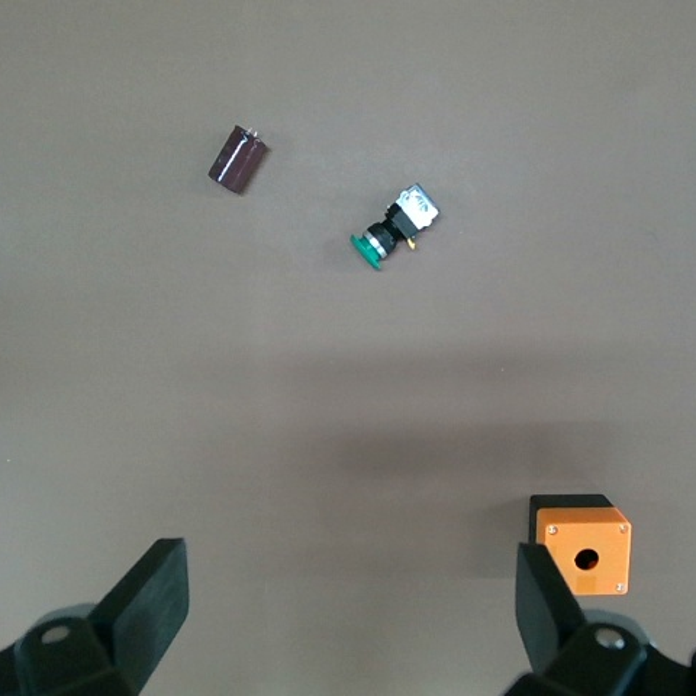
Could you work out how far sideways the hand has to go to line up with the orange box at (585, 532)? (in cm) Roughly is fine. right: 19 centimetres
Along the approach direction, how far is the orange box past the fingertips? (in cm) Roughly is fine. 32 centimetres
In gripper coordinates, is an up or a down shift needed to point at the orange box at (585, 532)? down
